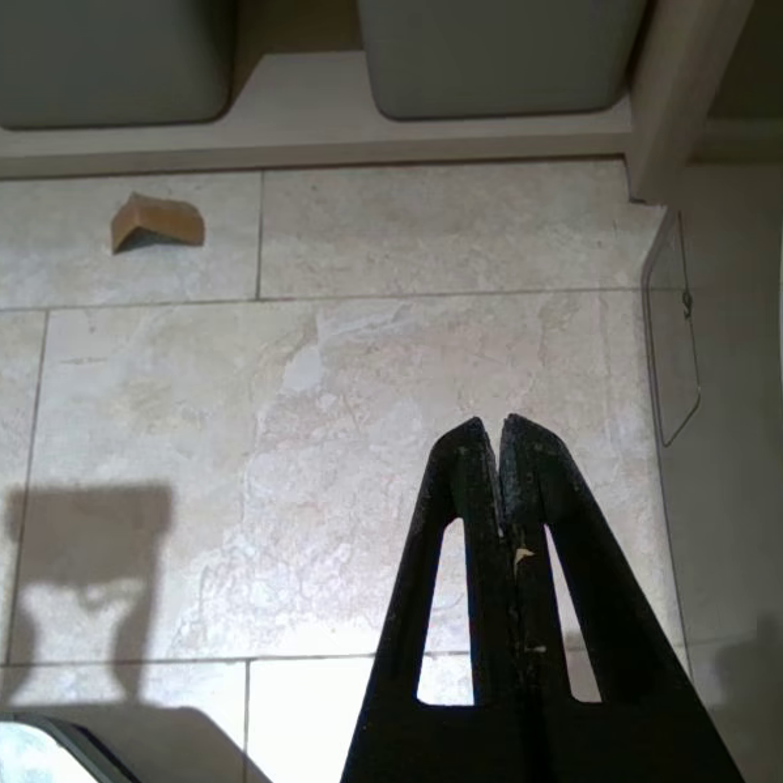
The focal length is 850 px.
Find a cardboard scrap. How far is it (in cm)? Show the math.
Position in the image: (152, 220)
Endpoints: (111, 224), (200, 215)
Size in pixels = sqrt((200 - 111)^2 + (224 - 215)^2) = 89 px
Physical size: about 8.2 cm
Distance = focal length * physical size / size in pixels = 850 * 8.2 / 89 = 78.3 cm
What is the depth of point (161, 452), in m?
0.753
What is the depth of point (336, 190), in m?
0.829
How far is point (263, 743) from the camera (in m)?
0.681
